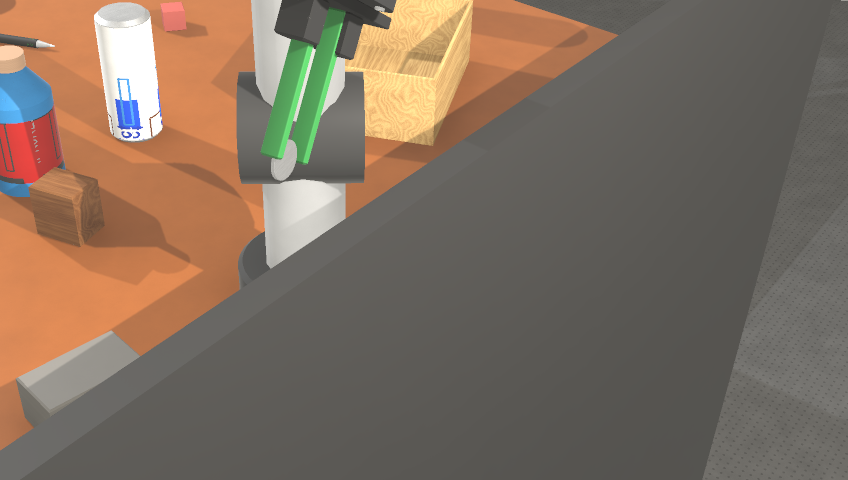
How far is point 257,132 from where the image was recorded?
0.811 meters

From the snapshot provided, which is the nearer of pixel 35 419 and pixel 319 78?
pixel 319 78

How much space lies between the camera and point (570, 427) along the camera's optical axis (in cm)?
103.9

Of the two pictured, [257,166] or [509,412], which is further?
[509,412]

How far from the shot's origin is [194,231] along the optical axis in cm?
101.3

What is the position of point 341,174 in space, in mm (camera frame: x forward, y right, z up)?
(837, -62, 50)

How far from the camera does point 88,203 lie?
0.979 meters

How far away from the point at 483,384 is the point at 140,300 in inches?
12.07

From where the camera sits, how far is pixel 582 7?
3.543m

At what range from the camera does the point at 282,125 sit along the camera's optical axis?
500 mm

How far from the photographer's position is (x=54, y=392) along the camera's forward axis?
77.9 cm

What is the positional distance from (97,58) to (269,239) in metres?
0.506

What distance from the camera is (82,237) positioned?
98.4 centimetres

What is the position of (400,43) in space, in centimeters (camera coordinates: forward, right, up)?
(131.7, -2.8, 23.4)

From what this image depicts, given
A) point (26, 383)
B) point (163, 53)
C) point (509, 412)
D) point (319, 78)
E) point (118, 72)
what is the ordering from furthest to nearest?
point (163, 53)
point (118, 72)
point (509, 412)
point (26, 383)
point (319, 78)

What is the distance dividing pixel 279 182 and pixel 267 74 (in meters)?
0.091

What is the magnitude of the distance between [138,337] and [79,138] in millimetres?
329
